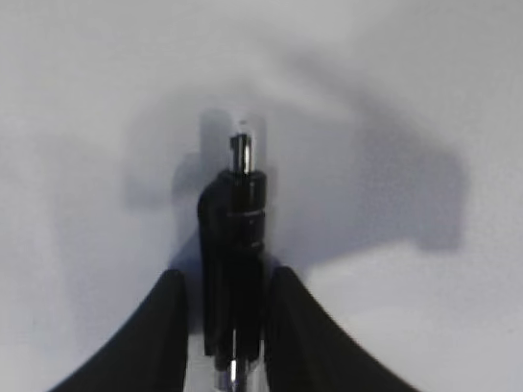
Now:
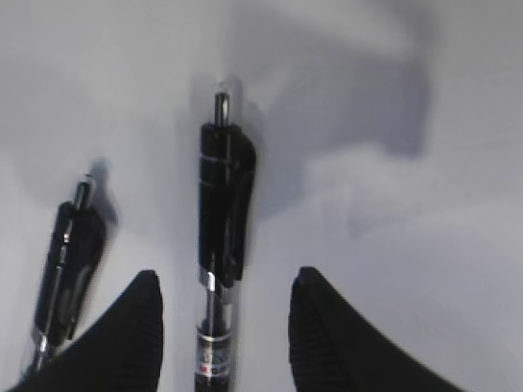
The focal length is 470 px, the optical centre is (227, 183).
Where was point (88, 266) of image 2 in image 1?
moved
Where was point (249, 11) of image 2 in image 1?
out of view
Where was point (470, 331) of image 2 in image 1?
out of view
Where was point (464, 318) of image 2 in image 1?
out of view
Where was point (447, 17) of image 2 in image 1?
[154, 135]
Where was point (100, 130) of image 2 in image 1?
out of view
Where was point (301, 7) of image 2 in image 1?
out of view
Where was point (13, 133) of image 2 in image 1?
out of view
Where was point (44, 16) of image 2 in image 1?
out of view
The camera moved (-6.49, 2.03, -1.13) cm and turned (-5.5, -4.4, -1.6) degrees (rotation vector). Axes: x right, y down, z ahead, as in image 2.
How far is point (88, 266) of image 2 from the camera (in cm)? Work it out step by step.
Match in image 1: it moved, so can't triangulate
Depth ≈ 15.0 cm
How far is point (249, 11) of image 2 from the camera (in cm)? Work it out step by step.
Match in image 1: out of view, so can't triangulate
Depth ≈ 12.6 cm
